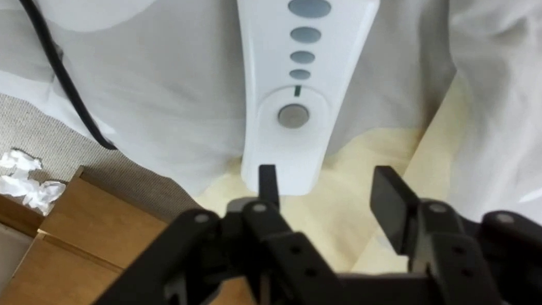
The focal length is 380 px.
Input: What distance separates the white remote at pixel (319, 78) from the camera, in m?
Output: approximately 0.178 m
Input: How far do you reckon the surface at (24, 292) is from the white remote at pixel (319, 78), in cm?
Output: approximately 90.3 cm
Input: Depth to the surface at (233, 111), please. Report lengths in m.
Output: approximately 0.205 m
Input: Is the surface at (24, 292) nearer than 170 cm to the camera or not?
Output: yep
